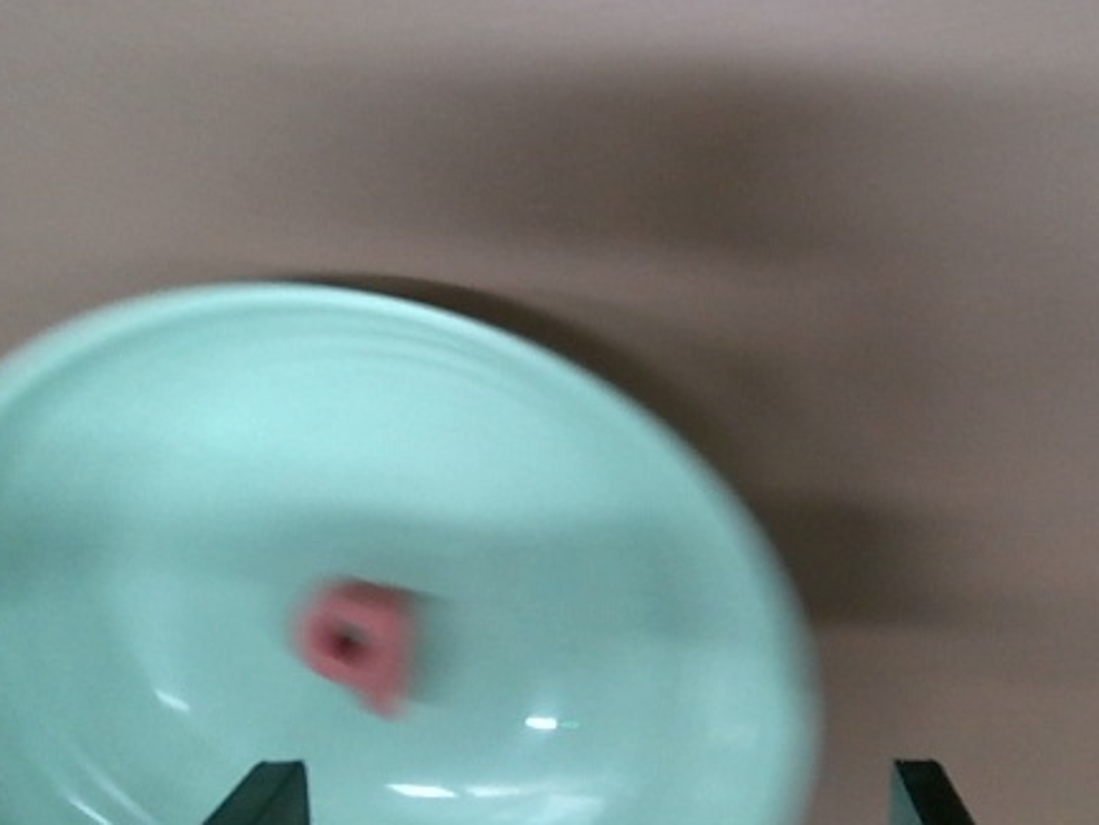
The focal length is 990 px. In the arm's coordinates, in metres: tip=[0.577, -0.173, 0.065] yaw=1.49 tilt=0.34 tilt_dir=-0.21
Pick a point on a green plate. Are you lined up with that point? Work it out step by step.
Green plate: at (125, 519)
Going straight down, the gripper lands at: (629, 579)
Offset right in the picture: about -0.112 m
Offset up in the picture: about 0.015 m
Picture right, in the arm's axes = (cos(yaw), sin(yaw)) = (cos(1.49), sin(1.49)) = (0.081, 0.997)
Picture up, in the arm's axes = (-sin(yaw), cos(yaw)) = (-0.997, 0.081)
Move = offset right * picture right + offset up * picture up = -0.112 * (0.081, 0.997) + 0.015 * (-0.997, 0.081) = (-0.024, -0.110) m
Target = tip + move = (0.577, -0.173) + (-0.024, -0.110) = (0.553, -0.283) m
Distance to move = sqrt((-0.024)^2 + (-0.110)^2) = 0.113 m
Lined up (within 0.02 m)? 0.113 >= 0.02, so no
